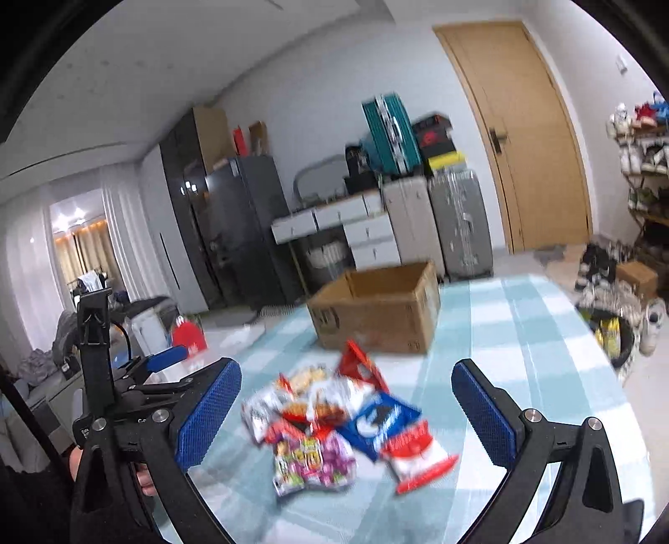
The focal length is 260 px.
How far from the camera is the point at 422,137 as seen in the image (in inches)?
70.03

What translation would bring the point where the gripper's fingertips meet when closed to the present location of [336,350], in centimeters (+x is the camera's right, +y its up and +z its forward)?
(-1.9, -8.2, 37.1)

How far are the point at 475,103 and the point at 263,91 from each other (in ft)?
7.88

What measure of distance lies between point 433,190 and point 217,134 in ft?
9.05

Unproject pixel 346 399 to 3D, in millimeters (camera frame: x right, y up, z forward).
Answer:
(1, -137, 303)

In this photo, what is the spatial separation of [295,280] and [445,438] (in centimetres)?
264.0

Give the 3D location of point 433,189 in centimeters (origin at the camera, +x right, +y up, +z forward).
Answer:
(64.2, 73.2, 170.8)

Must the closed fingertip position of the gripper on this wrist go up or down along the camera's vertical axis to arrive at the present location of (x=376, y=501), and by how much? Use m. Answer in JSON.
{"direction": "down", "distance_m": 0.171}

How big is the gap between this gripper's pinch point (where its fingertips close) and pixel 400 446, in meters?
0.17

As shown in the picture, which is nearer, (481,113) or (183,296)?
(481,113)

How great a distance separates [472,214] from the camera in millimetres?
1661

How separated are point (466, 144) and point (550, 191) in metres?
0.95

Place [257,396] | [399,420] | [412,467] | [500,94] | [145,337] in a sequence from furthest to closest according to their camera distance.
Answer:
[500,94], [145,337], [257,396], [399,420], [412,467]

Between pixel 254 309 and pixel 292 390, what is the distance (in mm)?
2719

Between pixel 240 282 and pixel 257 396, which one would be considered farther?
pixel 240 282

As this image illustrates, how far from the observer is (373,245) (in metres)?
2.07

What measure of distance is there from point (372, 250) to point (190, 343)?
155.9 centimetres

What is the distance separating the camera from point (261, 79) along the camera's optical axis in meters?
2.27

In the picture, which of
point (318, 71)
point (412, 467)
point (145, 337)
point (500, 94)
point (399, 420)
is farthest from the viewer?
point (318, 71)

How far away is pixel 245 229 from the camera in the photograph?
253.1cm

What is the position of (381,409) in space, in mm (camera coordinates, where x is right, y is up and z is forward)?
(42, -143, 283)

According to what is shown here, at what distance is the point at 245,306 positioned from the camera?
10.005 feet

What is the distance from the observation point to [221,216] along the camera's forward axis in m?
2.58

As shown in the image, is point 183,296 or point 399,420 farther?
point 183,296

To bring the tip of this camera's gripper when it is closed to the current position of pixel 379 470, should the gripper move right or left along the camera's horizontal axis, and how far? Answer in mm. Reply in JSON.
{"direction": "right", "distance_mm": 35}

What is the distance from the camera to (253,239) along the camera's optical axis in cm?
254.4

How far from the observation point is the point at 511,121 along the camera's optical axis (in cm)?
165.6
